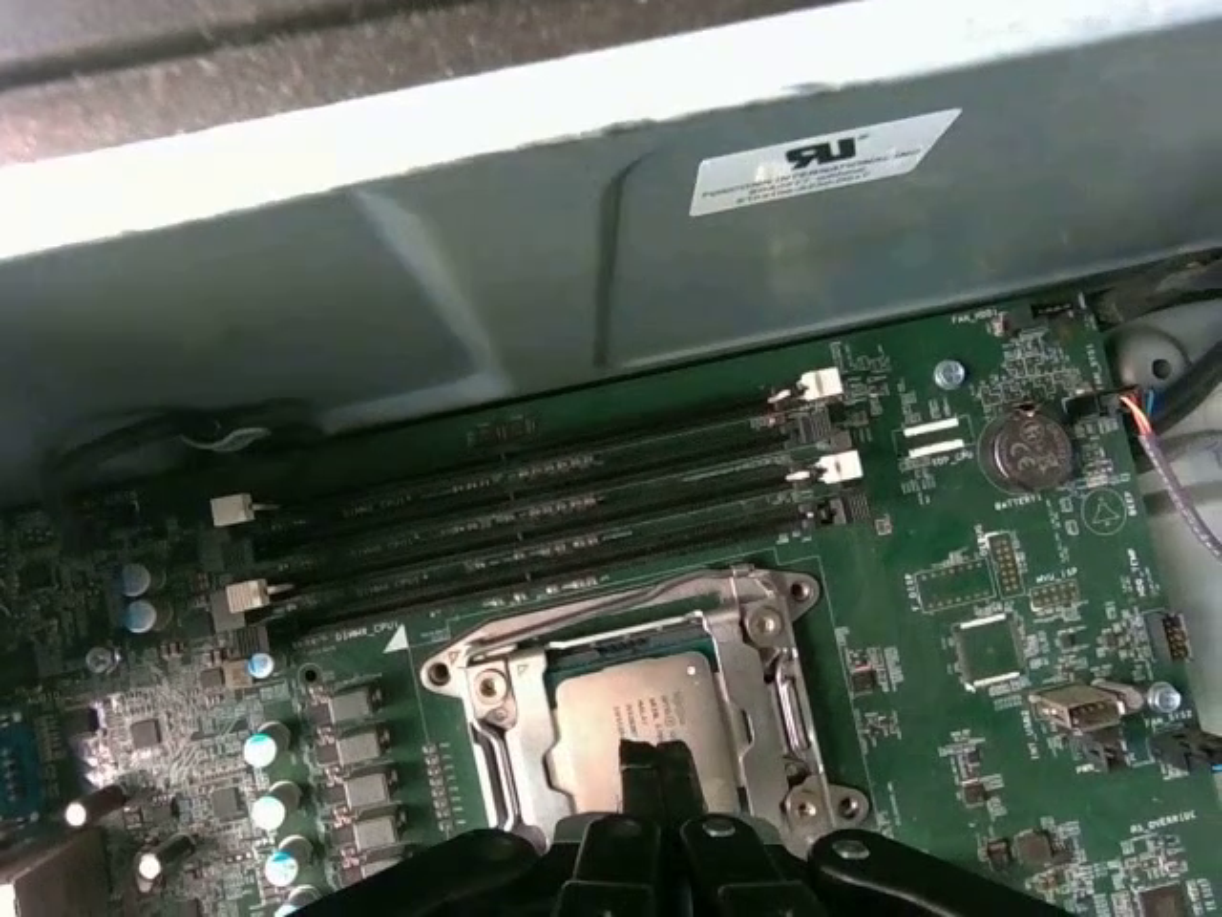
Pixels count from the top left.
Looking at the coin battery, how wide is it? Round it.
2 centimetres
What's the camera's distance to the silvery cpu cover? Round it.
19 centimetres
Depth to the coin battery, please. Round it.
19 centimetres
